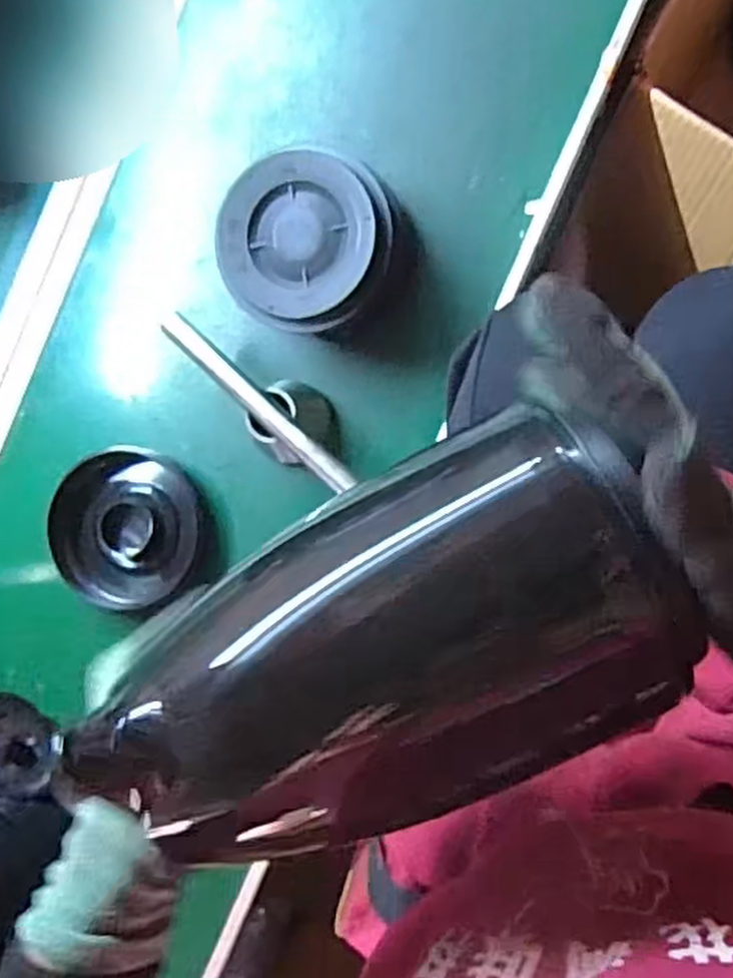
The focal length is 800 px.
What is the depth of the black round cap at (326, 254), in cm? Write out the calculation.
Edges: (214, 242), (415, 242)
Real span: about 14.3 cm
Apparent span = 415 - 214 = 201 px
Distance = focal length * real span / apparent span = 800 * 14.3 / 201 = 56.9 cm
